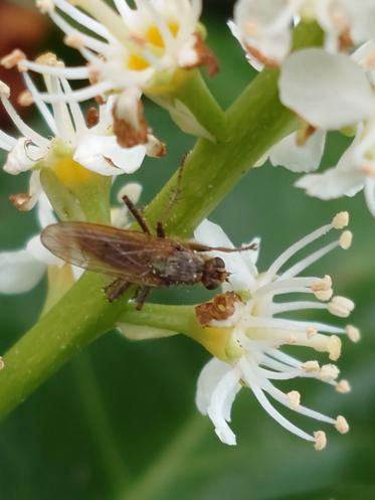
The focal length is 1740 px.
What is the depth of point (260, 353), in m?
0.08
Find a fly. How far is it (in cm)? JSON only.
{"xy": [136, 257], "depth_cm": 7.8}
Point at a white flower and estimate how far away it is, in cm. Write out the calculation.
Pixel: (274, 333)
Edge pixels: (234, 444), (341, 212)
Size in the image = sqrt((341 - 234)^2 + (444 - 212)^2) = 255 px
True size: about 1.2 cm
Distance = focal length * true size / size in the image = 1740 * 1.2 / 255 = 8.2 cm
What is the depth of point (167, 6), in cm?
7.5
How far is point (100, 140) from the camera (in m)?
0.08
